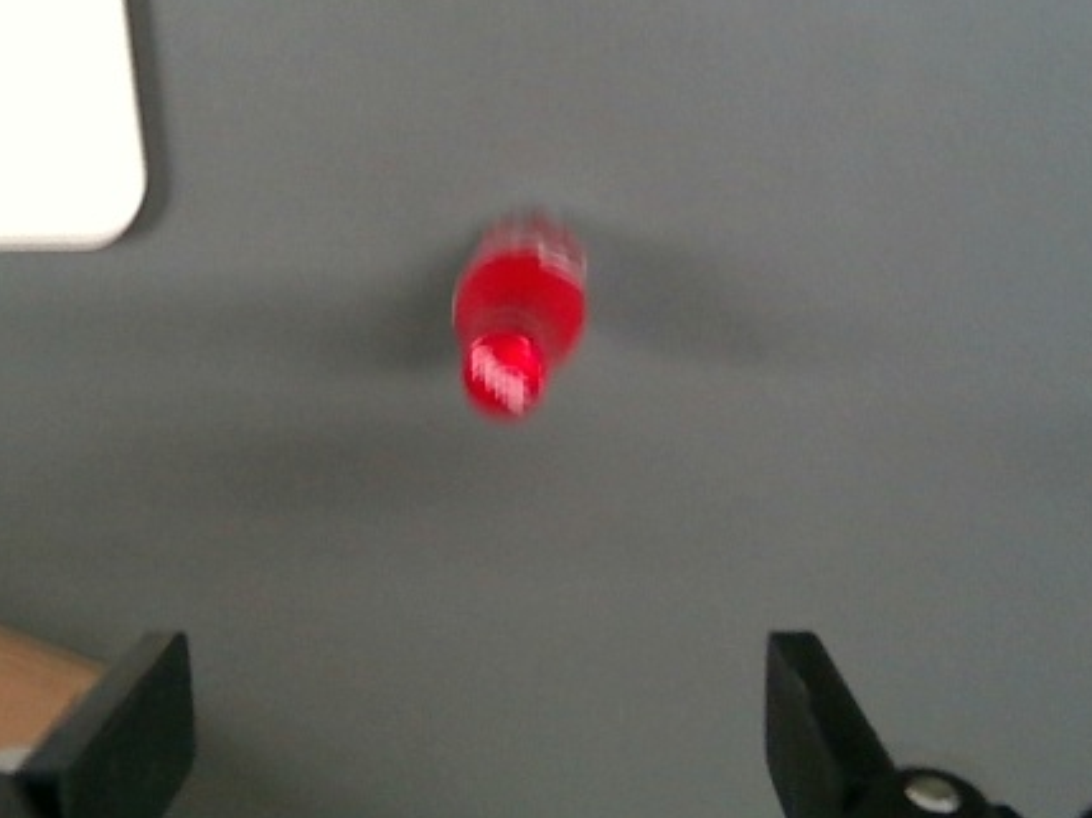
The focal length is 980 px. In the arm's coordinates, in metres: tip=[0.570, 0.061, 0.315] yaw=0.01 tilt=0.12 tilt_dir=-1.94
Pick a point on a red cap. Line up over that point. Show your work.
Red cap: at (504, 364)
Going straight down, the gripper lands at: (525, 347)
Offset right in the picture ≈ -0.007 m
Offset up in the picture ≈ -0.005 m
Picture right, in the arm's axes = (cos(yaw), sin(yaw)) = (cos(0.01), sin(0.01)) = (1.000, 0.010)
Picture up, in the arm's axes = (-sin(yaw), cos(yaw)) = (-0.010, 1.000)
Move = offset right · picture right + offset up · picture up = -0.007 · (1.000, 0.010) + (-0.005) · (-0.010, 1.000) = (-0.007, -0.005) m
Goal = tip + move = (0.570, 0.061) + (-0.007, -0.005) = (0.563, 0.056) m
Length of the move = √((-0.007)² + (-0.005)²) = 0.009 m
Lined up already (within 0.02 m)? 0.009 < 0.02, so yes
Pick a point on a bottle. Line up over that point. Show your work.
Bottle: at (521, 288)
Going straight down, the gripper lands at: (525, 347)
Offset right in the picture ≈ -0.004 m
Offset up in the picture ≈ 0.009 m
Picture right, in the arm's axes = (cos(yaw), sin(yaw)) = (cos(0.01), sin(0.01)) = (1.000, 0.010)
Picture up, in the arm's axes = (-sin(yaw), cos(yaw)) = (-0.010, 1.000)
Move = offset right · picture right + offset up · picture up = -0.004 · (1.000, 0.010) + 0.009 · (-0.010, 1.000) = (-0.004, 0.009) m
Goal = tip + move = (0.570, 0.061) + (-0.004, 0.009) = (0.566, 0.070) m
Length of the move = √((-0.004)² + 0.009²) = 0.010 m
Lined up already (within 0.02 m)? 0.010 < 0.02, so yes
